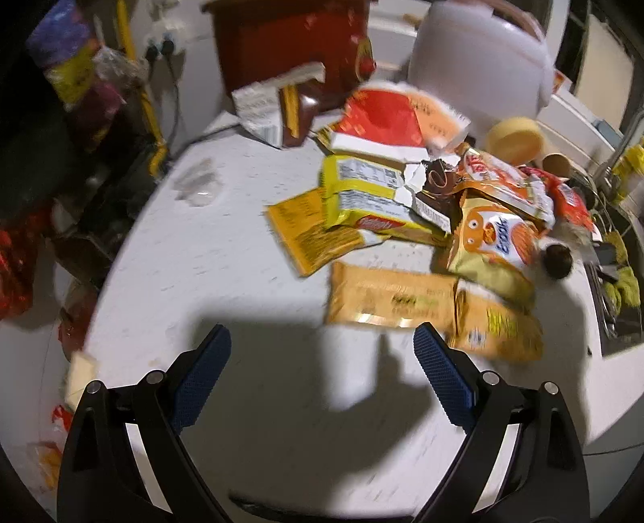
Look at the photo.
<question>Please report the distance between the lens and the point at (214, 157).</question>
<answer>24.0 centimeters</answer>
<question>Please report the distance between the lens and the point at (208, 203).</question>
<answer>20.4 centimeters</answer>
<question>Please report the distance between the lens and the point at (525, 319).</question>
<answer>13.8 centimeters</answer>
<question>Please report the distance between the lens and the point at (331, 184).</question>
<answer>18.3 centimeters</answer>
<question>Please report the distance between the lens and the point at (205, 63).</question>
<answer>36.2 centimeters</answer>
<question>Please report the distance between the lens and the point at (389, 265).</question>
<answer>17.6 centimeters</answer>
